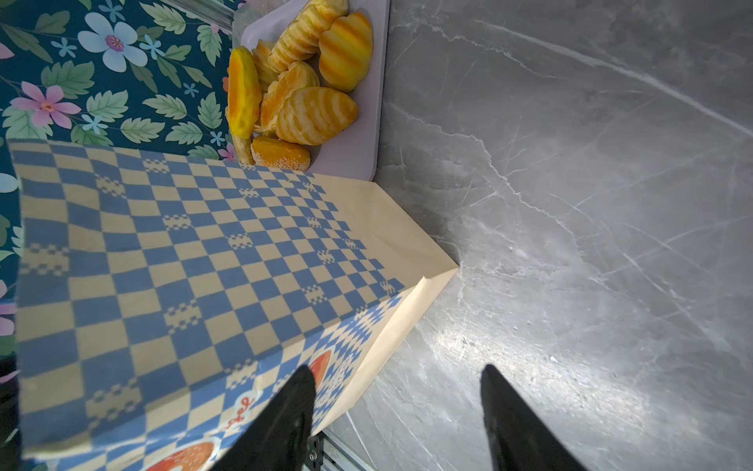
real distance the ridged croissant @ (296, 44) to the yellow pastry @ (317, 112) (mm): 104
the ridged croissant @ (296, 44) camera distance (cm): 36.1
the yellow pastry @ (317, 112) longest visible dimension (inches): 4.0
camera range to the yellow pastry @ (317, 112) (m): 0.339
